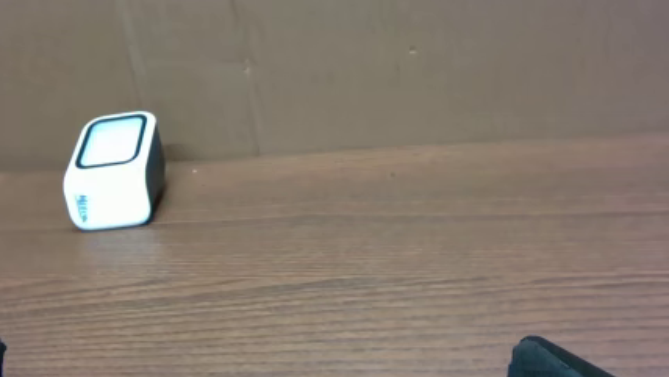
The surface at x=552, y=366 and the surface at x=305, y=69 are 54.4 centimetres apart.
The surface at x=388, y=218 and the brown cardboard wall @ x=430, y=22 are 22.7 centimetres apart.
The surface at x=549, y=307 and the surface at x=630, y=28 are 34.3 centimetres apart.
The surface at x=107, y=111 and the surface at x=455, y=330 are 52.3 centimetres apart.
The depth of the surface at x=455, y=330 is 35.7 centimetres.
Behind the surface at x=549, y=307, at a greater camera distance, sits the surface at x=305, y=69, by 22.8 centimetres.
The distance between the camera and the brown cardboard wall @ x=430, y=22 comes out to 56.5 centimetres.
